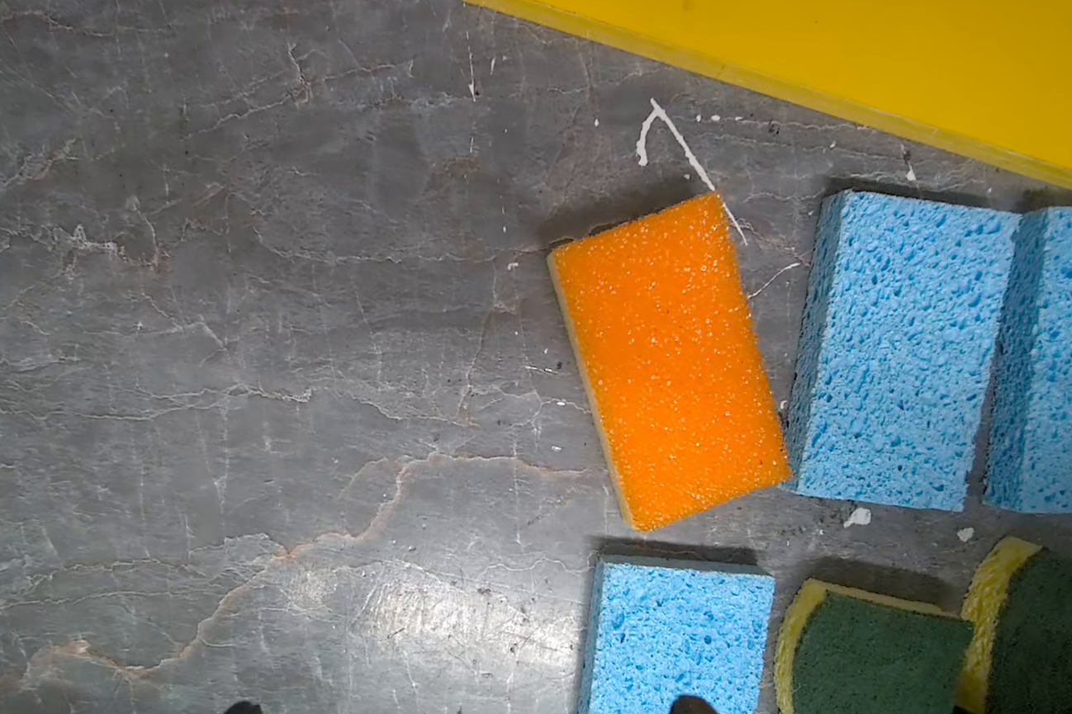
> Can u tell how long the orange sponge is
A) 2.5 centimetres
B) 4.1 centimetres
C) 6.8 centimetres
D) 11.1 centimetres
D)
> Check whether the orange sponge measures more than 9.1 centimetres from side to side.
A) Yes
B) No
B)
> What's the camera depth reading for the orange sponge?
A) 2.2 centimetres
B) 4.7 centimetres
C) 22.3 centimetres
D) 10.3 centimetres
C)
